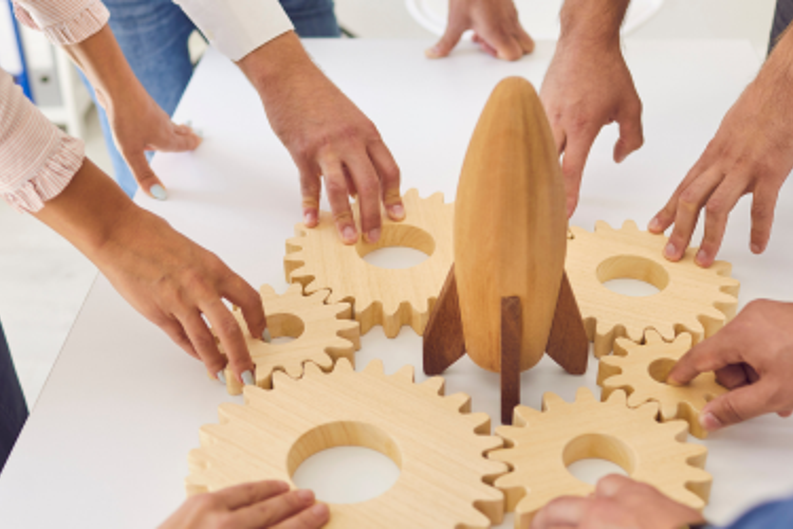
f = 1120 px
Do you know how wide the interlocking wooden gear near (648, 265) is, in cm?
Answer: Around 13.5 cm.
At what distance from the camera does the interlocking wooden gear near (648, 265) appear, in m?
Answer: Around 0.910 m.
